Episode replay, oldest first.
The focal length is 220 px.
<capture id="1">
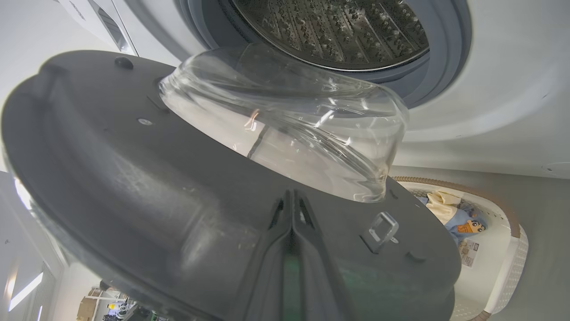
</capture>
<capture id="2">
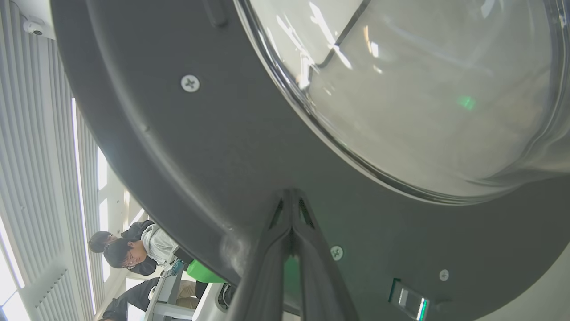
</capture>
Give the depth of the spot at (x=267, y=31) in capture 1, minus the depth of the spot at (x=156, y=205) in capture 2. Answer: 12.1 in
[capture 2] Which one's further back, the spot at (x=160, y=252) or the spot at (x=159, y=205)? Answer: The spot at (x=160, y=252)
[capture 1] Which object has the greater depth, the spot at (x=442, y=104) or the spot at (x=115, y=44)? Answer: The spot at (x=115, y=44)
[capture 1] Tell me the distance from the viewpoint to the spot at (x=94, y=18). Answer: 11.4 in
